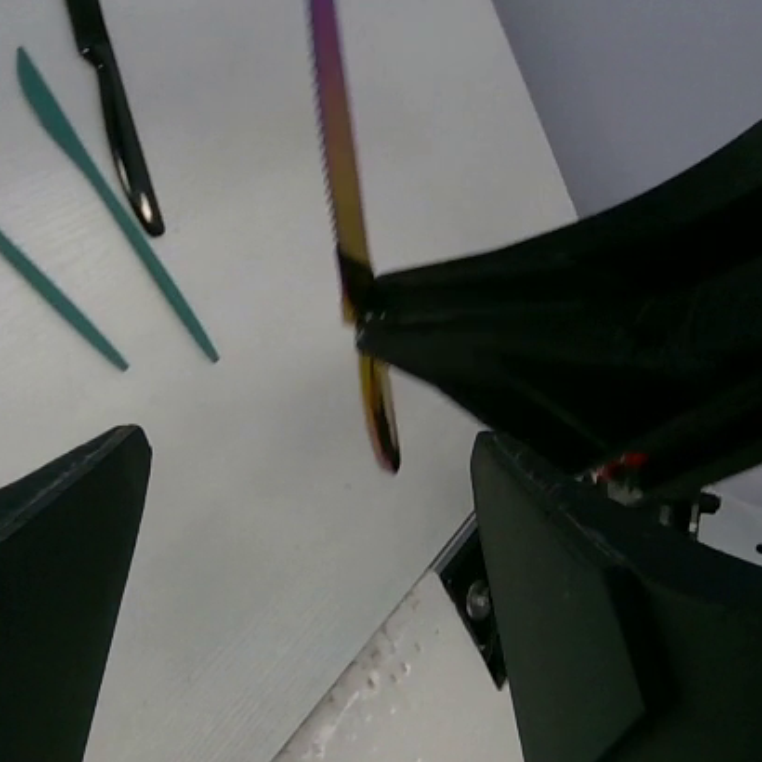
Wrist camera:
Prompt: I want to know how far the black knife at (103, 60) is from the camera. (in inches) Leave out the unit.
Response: 15.0

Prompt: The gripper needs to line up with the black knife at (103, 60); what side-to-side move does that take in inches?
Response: left: 4.7

